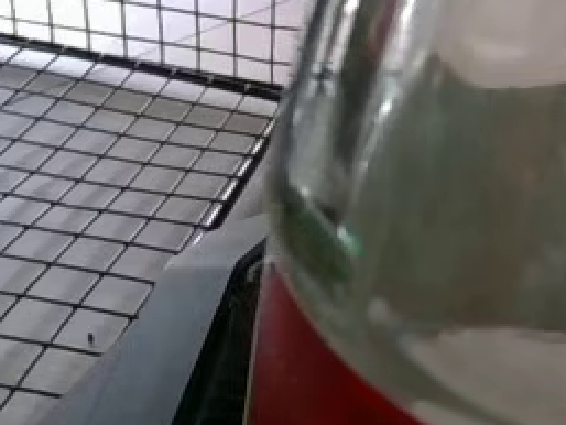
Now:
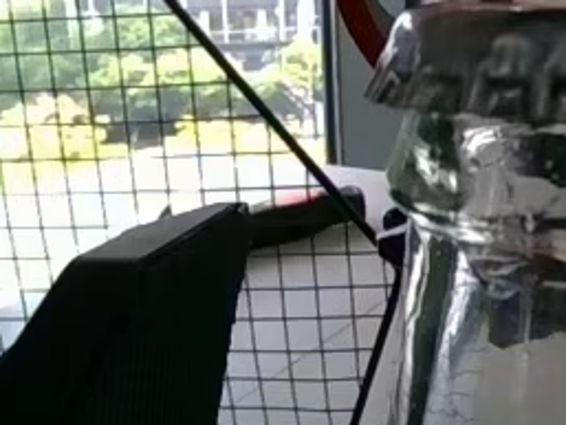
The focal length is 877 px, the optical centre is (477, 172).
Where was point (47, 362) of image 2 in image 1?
on the gripper
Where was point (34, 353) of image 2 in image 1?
on the gripper
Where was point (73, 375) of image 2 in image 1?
on the gripper
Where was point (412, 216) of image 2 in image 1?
moved
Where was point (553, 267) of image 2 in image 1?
moved
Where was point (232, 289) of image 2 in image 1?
on the gripper
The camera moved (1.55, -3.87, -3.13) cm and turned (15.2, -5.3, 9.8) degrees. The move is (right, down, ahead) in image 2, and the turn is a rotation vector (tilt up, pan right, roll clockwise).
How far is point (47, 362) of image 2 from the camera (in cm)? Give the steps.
Match in image 1: it moves with the camera, so can't triangulate
Depth ≈ 6.3 cm
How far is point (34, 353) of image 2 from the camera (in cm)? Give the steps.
Match in image 1: it moves with the camera, so can't triangulate
Depth ≈ 6.4 cm
